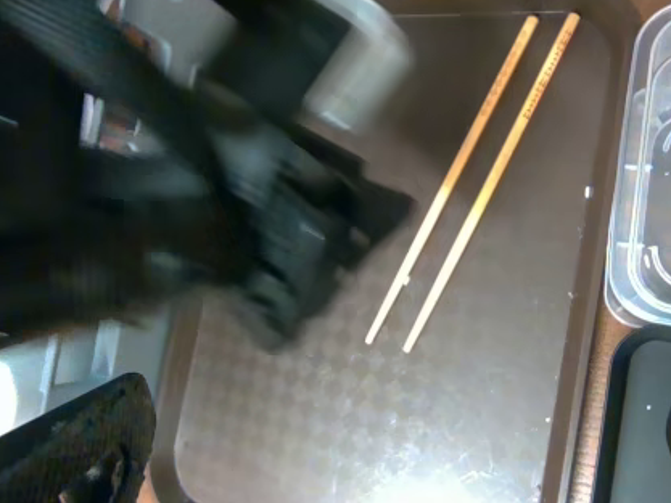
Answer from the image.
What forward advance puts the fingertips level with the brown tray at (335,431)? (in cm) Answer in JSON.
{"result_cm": 18.8}
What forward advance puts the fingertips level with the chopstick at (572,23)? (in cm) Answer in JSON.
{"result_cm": 28.1}
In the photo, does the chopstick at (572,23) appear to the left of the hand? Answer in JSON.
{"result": false}
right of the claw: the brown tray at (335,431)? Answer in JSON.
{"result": false}
